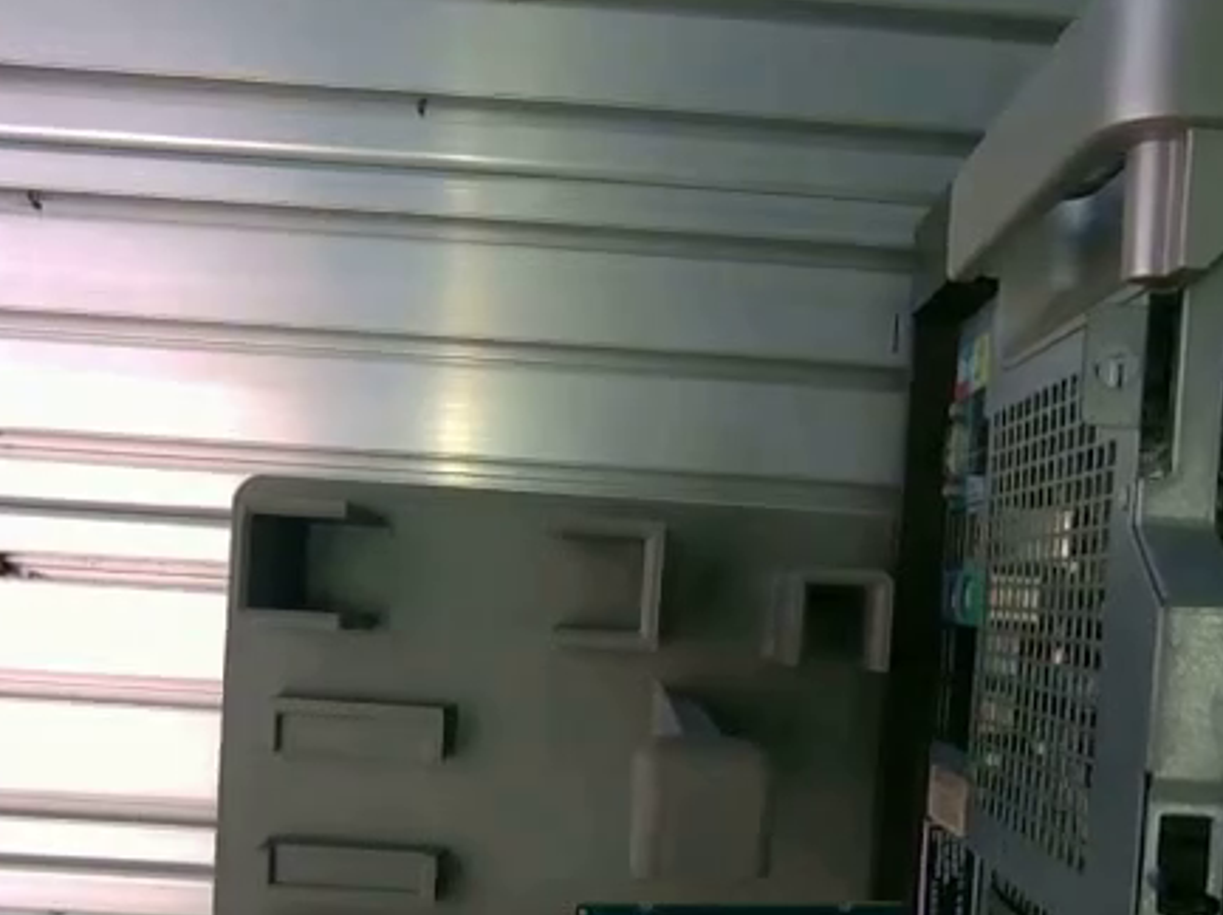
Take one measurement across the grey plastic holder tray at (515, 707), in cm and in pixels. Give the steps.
True size ≈ 21.3 cm
Edges: (222, 790), (871, 824)
Size in pixels = √((871 − 222)² + (824 − 790)²) = 650 px
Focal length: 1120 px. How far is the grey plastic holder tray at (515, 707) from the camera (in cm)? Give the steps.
Distance from the camera = focal length × true size / size in pixels = 1120 × 21.3 / 650 = 36.7 cm
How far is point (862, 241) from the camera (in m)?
0.370
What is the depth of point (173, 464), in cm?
36.8
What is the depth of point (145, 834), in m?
0.372
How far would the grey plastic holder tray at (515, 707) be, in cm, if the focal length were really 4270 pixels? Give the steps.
Distance from the camera = focal length × true size / size in pixels = 4270 × 21.3 / 650 = 139.9 cm
